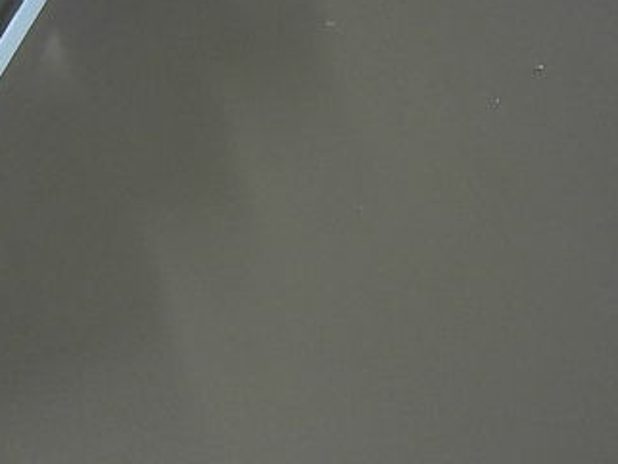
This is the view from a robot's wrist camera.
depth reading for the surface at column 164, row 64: 0.344 m
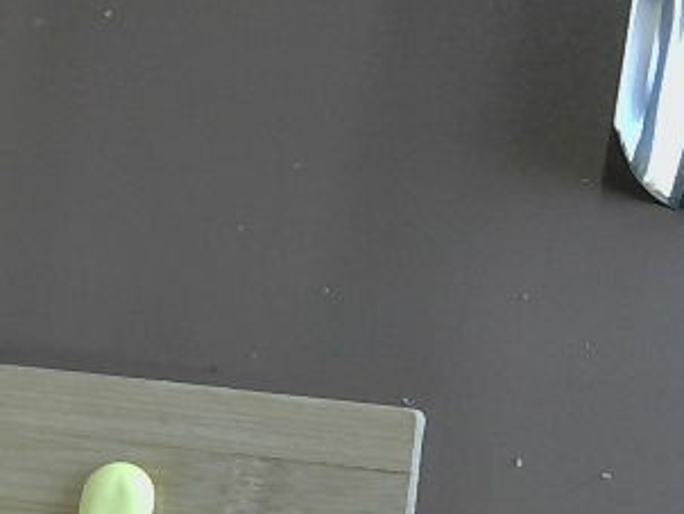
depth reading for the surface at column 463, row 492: 0.341 m
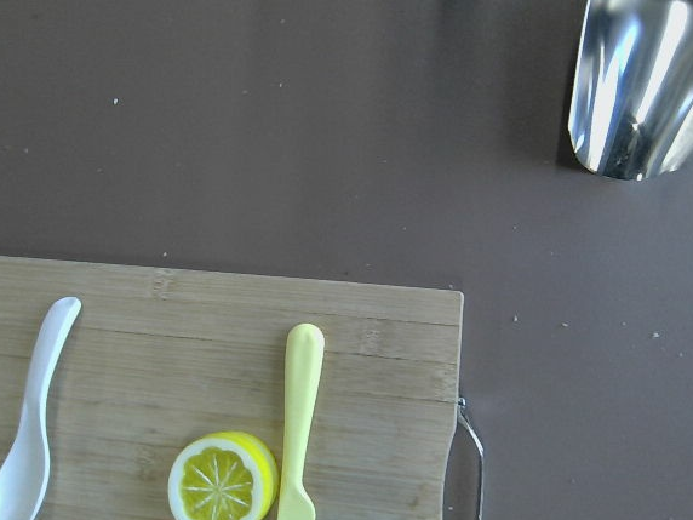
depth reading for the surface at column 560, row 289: 0.335 m
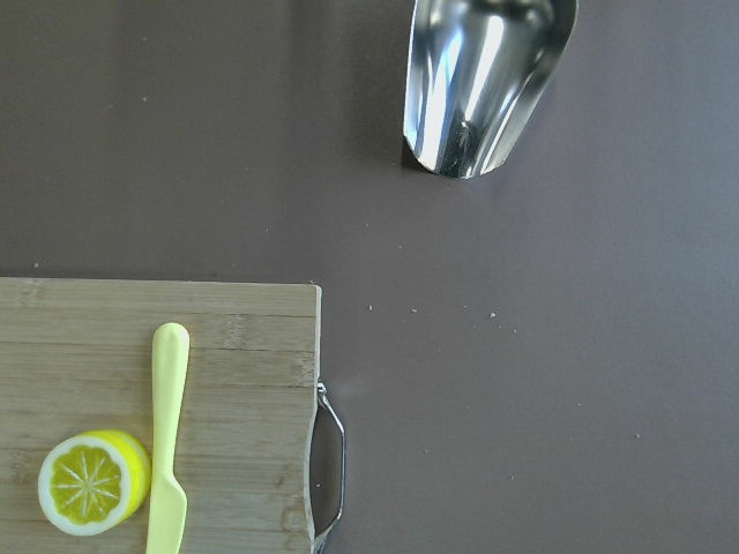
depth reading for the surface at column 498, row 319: 0.354 m
